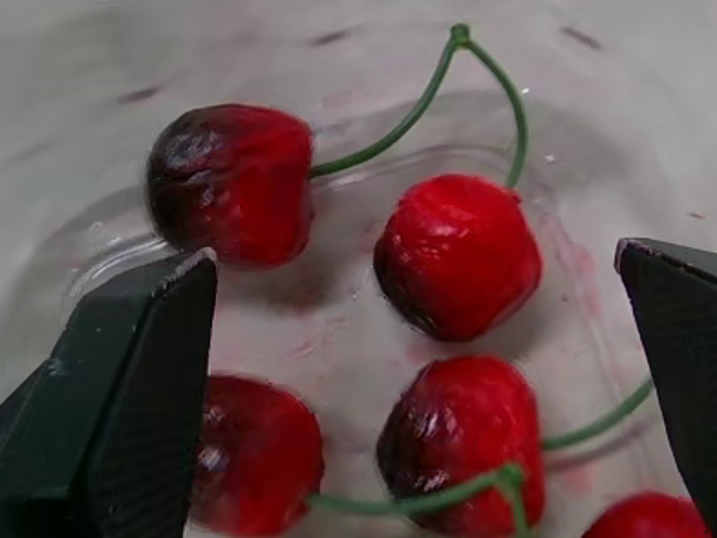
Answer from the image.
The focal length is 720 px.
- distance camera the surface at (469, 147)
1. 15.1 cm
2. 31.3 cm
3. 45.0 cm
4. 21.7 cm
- 1.
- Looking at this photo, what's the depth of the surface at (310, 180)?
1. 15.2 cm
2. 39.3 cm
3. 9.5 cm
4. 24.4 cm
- 1.
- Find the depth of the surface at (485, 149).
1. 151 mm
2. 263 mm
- 1.
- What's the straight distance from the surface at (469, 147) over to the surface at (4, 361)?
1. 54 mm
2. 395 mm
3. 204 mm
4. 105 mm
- 4.
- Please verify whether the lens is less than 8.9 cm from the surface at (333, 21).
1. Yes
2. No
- 2.
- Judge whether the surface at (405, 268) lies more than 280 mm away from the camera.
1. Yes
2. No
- 2.
